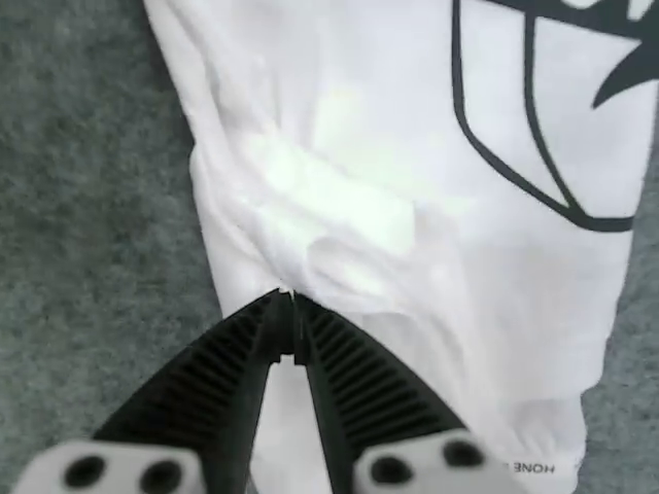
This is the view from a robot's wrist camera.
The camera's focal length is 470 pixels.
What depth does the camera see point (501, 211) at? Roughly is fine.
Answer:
14 cm.
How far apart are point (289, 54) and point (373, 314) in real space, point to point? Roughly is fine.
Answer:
8 cm.
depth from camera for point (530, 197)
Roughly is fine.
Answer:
14 cm.
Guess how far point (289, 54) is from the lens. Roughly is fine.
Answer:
13 cm.
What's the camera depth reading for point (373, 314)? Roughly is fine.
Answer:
15 cm.
